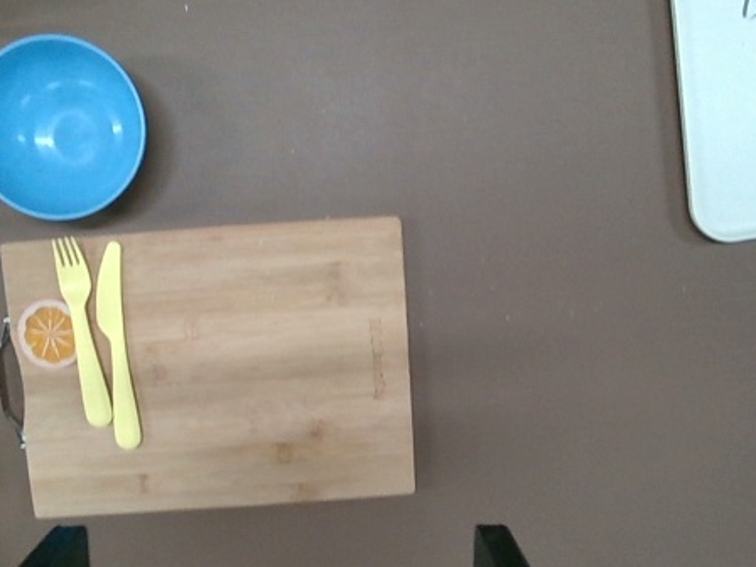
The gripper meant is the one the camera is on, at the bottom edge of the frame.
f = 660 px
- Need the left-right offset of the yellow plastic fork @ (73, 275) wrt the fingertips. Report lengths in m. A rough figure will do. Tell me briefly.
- 0.19 metres left, approximately.
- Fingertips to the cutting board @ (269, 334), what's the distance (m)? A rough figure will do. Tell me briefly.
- My estimate: 0.38 metres.
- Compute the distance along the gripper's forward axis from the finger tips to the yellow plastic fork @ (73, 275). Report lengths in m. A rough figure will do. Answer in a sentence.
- It's 0.37 metres.
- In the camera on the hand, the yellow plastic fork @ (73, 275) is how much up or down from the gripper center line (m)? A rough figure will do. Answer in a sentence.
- You need 0.04 metres up.
